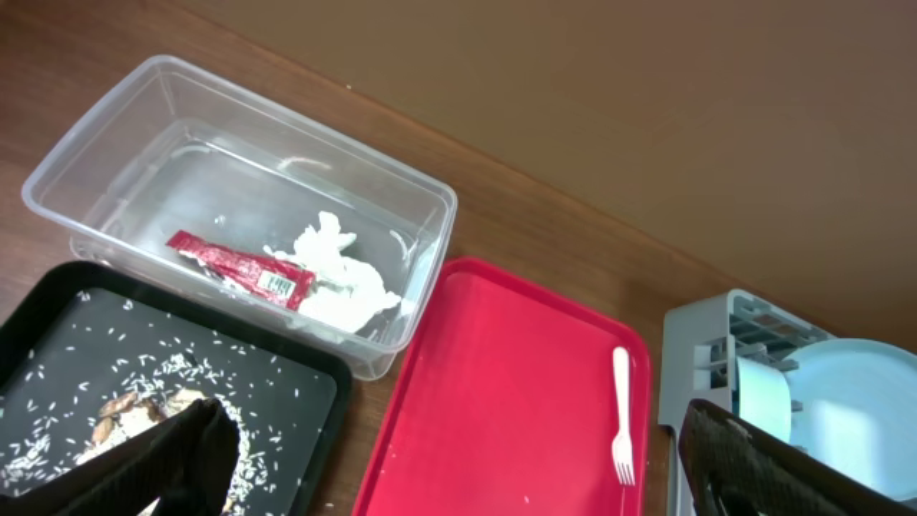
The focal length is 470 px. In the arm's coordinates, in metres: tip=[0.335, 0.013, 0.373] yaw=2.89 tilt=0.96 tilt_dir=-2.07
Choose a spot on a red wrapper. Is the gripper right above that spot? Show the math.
Red wrapper: pixel (272, 278)
Going straight down, the gripper lands at: (315, 471)
Gap right in the picture ≈ -0.064 m
Gap up in the picture ≈ 0.166 m
Picture right, in the arm's axes = (cos(yaw), sin(yaw)) = (cos(2.89), sin(2.89)) = (-0.969, 0.249)
Picture up, in the arm's axes = (-sin(yaw), cos(yaw)) = (-0.249, -0.969)
Move = gap right × picture right + gap up × picture up = -0.064 × (-0.969, 0.249) + 0.166 × (-0.249, -0.969) = (0.021, -0.177) m
New position = tip + move = (0.335, 0.013) + (0.021, -0.177) = (0.356, -0.164) m
Length of the move = √(0.021² + (-0.177)²) = 0.178 m
Lined up (within 0.02 m)? 0.178 ≥ 0.02, so no
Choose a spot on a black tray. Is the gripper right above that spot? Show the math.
Black tray: pixel (288, 384)
Going straight down, the gripper lands at: (315, 471)
Gap right in the picture ≈ -0.034 m
Gap up in the picture ≈ 0.076 m
Picture right, in the arm's axes = (cos(yaw), sin(yaw)) = (cos(2.89), sin(2.89)) = (-0.969, 0.249)
Picture up, in the arm's axes = (-sin(yaw), cos(yaw)) = (-0.249, -0.969)
Move = gap right × picture right + gap up × picture up = -0.034 × (-0.969, 0.249) + 0.076 × (-0.249, -0.969) = (0.014, -0.082) m
New position = tip + move = (0.335, 0.013) + (0.014, -0.082) = (0.349, -0.069) m
Length of the move = √(0.014² + (-0.082)²) = 0.083 m
Lined up (within 0.02 m)? 0.083 ≥ 0.02, so no
